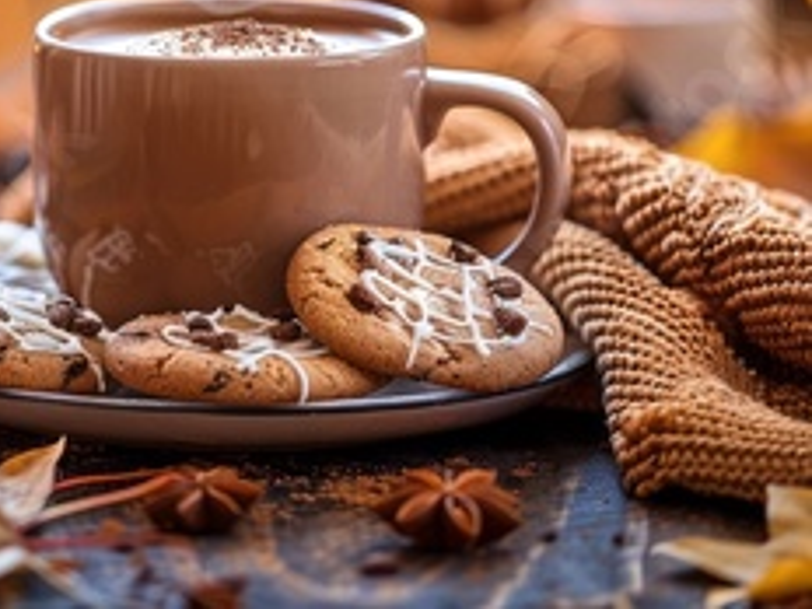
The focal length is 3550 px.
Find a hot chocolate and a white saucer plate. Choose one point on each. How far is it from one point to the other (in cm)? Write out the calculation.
Hot chocolate: pixel (232, 141), depth ≈ 83.6 cm
White saucer plate: pixel (208, 418), depth ≈ 80.3 cm
Gap in the image plane ≈ 6.3 cm
Depth gap = 83.6 - 80.3 = 3.3 cm
Distance = sqrt(gap in the image plane^2 + depth gap^2) = sqrt(6.3^2 + 3.3^2) = 7.1 cm
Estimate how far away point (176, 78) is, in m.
0.833
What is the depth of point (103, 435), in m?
0.820
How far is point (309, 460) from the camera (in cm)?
82.2
